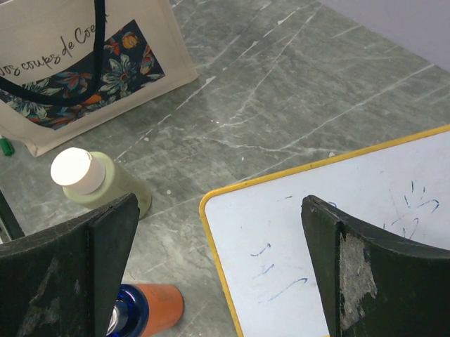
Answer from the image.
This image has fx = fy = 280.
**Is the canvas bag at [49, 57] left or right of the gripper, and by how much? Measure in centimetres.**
left: 23.2

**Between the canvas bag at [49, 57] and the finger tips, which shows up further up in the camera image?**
the canvas bag at [49, 57]

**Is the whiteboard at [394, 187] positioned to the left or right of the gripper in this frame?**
right

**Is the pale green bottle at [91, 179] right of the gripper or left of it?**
left

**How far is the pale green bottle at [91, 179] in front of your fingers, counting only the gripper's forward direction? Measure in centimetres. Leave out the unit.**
10.6

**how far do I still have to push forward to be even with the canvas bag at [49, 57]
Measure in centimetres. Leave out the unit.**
25.2

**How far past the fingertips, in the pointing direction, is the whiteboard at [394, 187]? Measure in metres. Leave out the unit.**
0.088

